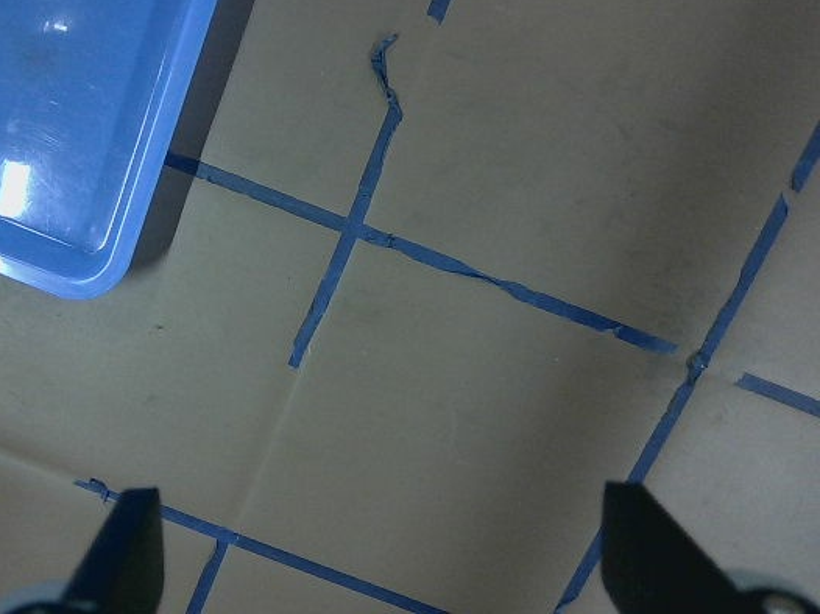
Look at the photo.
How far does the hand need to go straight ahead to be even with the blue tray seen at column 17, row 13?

29.7 centimetres

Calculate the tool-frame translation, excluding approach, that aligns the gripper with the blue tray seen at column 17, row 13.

19.8 centimetres to the left, 16.3 centimetres up

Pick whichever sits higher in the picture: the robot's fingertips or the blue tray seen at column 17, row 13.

the blue tray seen at column 17, row 13

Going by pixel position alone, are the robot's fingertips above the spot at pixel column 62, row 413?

no

